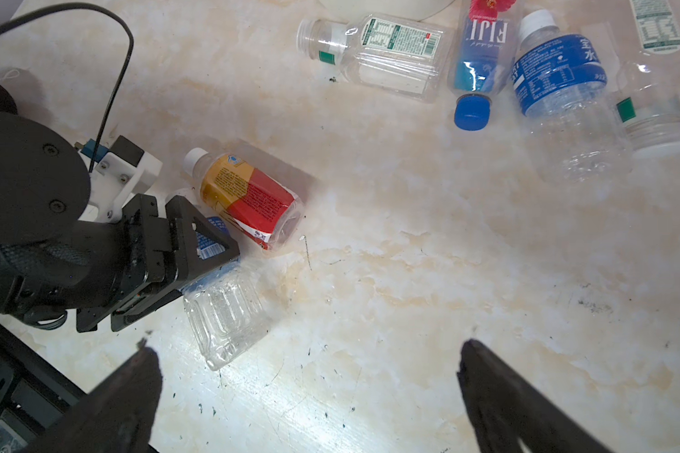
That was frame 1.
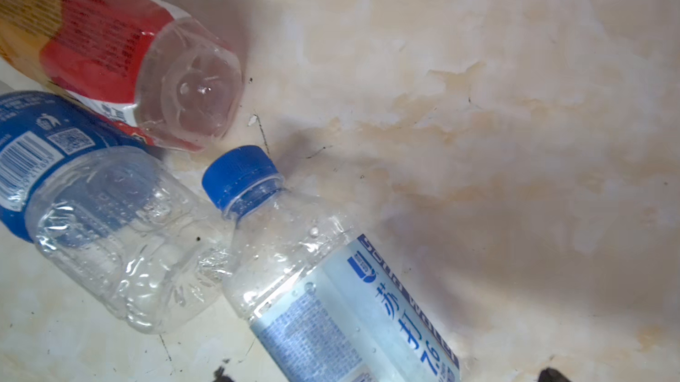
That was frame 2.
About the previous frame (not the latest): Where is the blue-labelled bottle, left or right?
right
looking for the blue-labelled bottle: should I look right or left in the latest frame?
left
